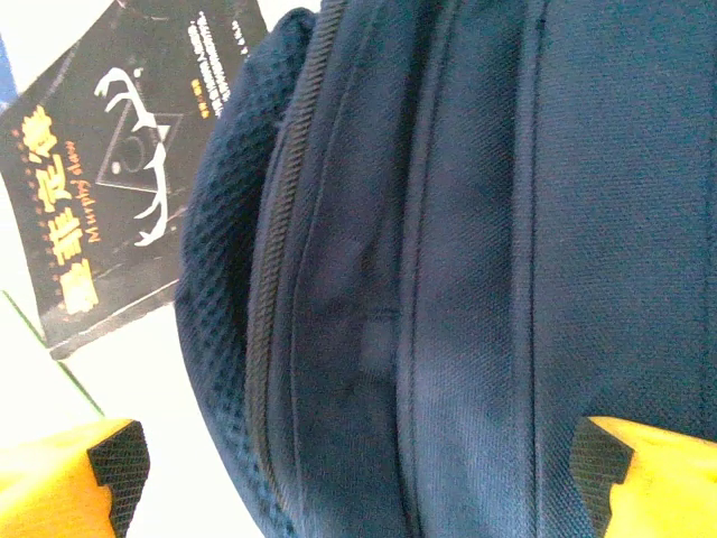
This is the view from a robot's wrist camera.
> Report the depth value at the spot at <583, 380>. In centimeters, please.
9.0 centimeters
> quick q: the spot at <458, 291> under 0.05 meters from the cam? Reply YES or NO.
NO
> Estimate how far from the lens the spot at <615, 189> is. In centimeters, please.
9.0 centimeters
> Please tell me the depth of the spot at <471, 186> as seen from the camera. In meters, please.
0.104 meters
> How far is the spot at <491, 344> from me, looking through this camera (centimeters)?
10.0 centimeters
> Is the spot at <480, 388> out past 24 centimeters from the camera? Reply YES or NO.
NO
